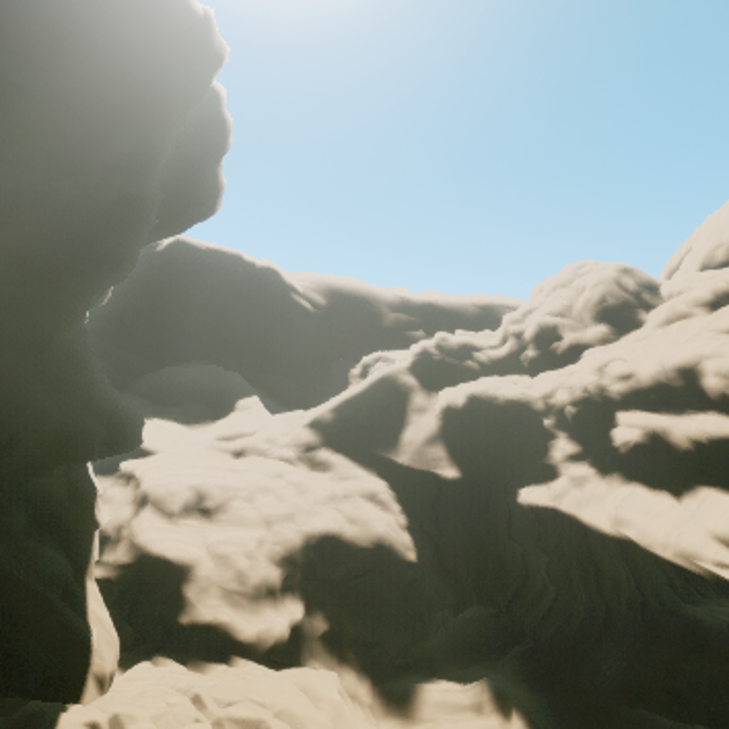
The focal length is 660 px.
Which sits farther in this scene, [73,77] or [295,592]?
[295,592]

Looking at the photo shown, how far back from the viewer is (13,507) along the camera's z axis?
15.7 metres

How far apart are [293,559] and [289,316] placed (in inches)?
1410

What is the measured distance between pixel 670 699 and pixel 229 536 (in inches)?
693

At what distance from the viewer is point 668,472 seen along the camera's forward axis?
28.4 meters

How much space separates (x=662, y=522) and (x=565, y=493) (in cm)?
581

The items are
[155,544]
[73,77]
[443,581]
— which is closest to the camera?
[73,77]

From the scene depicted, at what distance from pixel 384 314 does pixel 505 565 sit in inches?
1604

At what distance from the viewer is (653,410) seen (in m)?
30.1

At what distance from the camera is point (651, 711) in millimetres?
26871

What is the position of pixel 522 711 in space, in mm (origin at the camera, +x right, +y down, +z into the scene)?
(5687, 12729, 27093)

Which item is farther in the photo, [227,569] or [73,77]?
[227,569]

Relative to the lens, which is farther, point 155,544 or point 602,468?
point 602,468

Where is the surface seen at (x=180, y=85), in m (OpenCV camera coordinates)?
(-6.16, -9.29, 20.48)

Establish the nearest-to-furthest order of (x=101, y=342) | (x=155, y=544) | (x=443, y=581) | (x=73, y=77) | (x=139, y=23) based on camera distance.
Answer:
1. (x=73, y=77)
2. (x=139, y=23)
3. (x=155, y=544)
4. (x=443, y=581)
5. (x=101, y=342)

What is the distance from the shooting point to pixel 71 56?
58.8 ft

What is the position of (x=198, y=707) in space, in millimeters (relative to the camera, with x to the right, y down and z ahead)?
(-5102, 10145, 20839)

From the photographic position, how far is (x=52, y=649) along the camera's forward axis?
1391cm

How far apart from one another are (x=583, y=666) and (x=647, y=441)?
915 centimetres

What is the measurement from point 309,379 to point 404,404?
23937mm

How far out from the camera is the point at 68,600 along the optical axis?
1547 cm

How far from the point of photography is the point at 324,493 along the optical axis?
34.8 m

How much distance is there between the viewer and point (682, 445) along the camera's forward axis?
27599 millimetres
